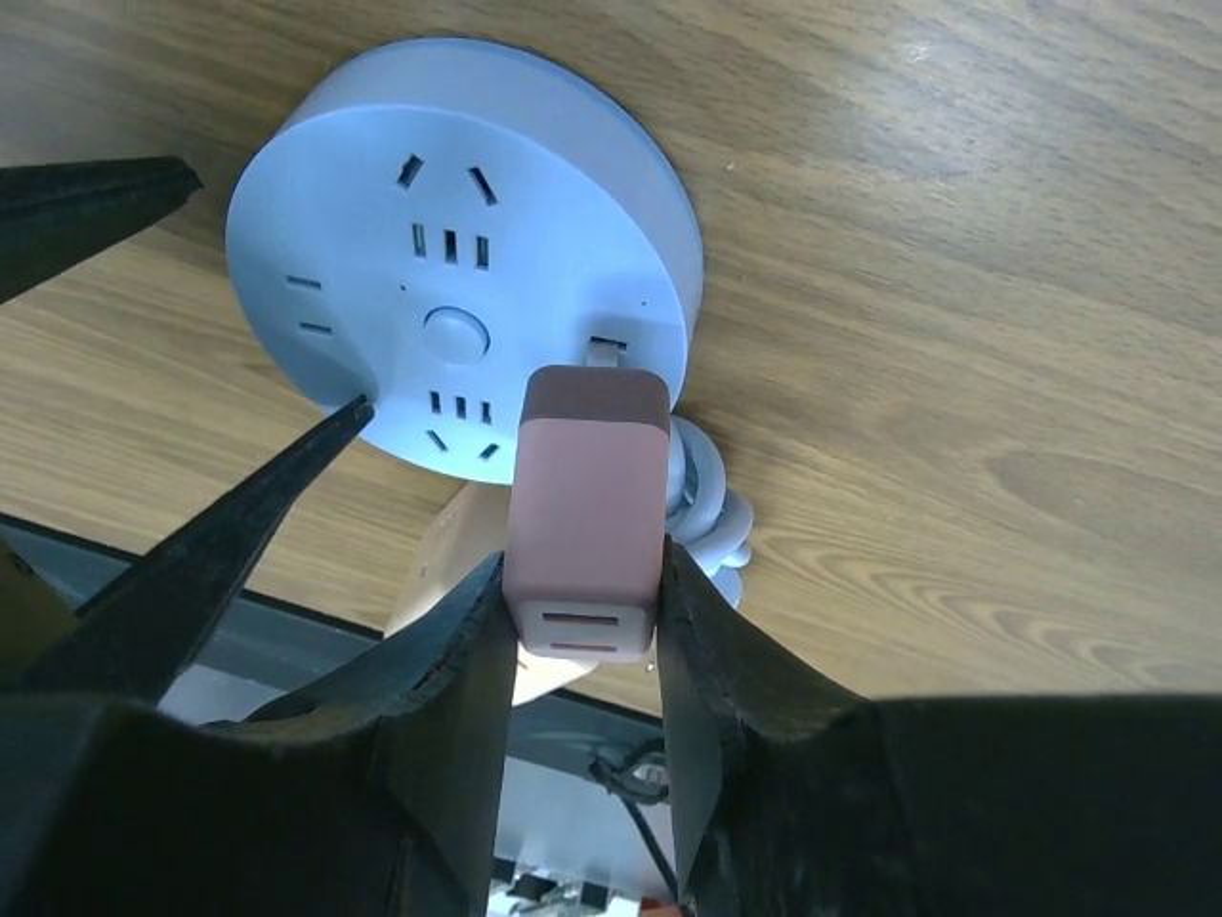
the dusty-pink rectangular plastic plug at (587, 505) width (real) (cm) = 2.6
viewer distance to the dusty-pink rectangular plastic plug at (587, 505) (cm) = 12.6
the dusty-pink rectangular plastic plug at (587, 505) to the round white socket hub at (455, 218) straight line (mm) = 60
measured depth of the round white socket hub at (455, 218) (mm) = 140
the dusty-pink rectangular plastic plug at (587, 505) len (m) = 0.053
